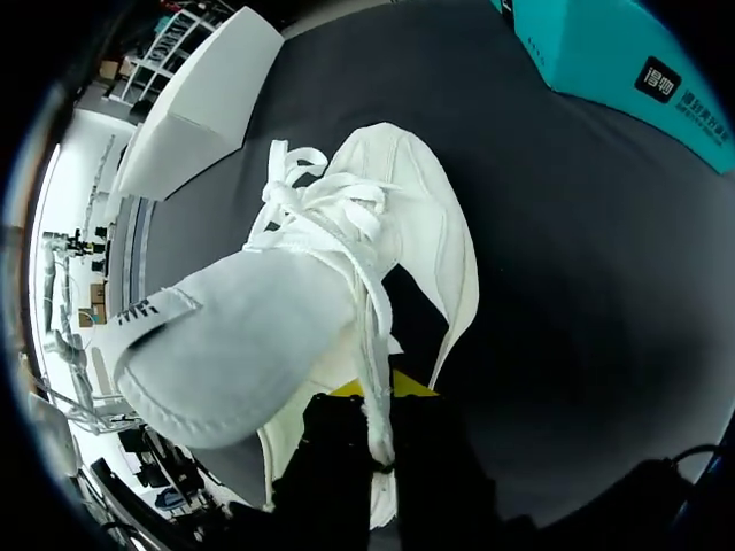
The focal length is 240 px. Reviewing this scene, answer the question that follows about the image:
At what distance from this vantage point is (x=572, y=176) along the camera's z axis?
141 millimetres

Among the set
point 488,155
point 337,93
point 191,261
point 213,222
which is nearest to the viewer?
point 488,155

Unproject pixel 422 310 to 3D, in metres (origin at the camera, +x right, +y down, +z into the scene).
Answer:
(0.029, 0.021, 0.182)

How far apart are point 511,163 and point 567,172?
53mm

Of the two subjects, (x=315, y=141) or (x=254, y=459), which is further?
(x=254, y=459)

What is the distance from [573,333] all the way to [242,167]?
1.349 ft

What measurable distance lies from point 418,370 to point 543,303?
11.1cm

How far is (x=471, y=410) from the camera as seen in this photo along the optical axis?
0.550 ft

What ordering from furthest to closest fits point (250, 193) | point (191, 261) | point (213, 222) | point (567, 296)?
point (191, 261)
point (213, 222)
point (250, 193)
point (567, 296)

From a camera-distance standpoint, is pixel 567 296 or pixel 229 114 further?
pixel 229 114

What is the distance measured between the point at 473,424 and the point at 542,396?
0.203 ft

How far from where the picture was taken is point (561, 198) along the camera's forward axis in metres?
0.146

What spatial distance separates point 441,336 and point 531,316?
0.234 feet

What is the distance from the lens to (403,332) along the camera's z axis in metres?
0.186

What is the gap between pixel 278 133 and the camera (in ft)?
0.792

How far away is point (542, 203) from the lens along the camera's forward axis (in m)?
0.152

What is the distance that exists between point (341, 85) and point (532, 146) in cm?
22.3

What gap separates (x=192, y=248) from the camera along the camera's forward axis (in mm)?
301

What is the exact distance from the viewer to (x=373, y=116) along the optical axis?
0.199m

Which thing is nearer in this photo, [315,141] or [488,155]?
[488,155]

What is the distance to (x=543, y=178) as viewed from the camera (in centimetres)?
15.1

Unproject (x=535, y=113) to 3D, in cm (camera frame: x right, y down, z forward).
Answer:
(14.0, -15.7, 14.9)

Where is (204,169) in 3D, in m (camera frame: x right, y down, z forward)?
(-0.314, -0.198, 0.300)
